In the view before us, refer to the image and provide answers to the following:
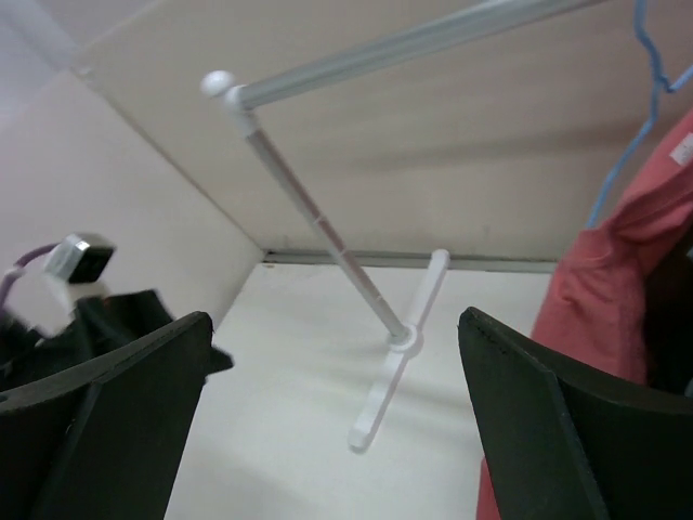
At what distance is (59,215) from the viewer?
2.564ft

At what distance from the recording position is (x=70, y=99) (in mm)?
782

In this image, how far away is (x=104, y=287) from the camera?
1.311 ft

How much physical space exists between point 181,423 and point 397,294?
0.704m

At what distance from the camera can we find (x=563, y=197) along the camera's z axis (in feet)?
1.980

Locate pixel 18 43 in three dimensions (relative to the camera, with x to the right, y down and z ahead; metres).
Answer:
(-0.562, -0.373, 0.722)

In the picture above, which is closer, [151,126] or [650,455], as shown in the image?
[650,455]

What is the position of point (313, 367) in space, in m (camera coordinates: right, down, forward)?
(-0.066, 0.195, 0.798)

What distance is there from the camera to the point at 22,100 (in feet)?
2.392

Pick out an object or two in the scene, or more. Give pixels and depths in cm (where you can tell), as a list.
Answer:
- rail (401,43): 29.5 cm
- pale-blue wire hanger (626,152)

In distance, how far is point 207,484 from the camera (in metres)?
0.749

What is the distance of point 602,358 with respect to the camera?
300mm

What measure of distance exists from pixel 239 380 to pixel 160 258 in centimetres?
32.0

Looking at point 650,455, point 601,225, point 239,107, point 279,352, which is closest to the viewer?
point 650,455

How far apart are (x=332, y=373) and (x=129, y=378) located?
69.7 cm

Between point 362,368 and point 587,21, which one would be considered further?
point 362,368

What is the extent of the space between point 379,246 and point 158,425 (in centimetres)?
80.1

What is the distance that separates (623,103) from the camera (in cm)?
46.8
